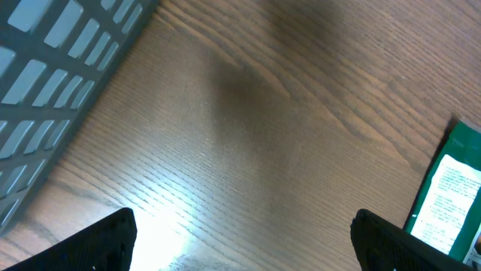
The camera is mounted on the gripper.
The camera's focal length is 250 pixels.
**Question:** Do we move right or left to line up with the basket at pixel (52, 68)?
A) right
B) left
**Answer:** B)

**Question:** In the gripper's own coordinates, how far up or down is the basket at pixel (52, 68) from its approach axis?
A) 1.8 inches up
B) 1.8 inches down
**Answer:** A)

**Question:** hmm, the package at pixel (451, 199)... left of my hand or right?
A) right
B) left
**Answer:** A)

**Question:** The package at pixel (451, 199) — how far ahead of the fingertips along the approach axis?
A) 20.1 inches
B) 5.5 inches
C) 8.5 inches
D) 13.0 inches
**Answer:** B)

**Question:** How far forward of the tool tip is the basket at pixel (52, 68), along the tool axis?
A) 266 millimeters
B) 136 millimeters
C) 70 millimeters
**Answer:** C)

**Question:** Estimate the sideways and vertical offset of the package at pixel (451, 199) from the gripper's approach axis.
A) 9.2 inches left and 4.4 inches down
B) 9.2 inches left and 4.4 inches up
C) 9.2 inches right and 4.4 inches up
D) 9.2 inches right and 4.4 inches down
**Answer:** D)

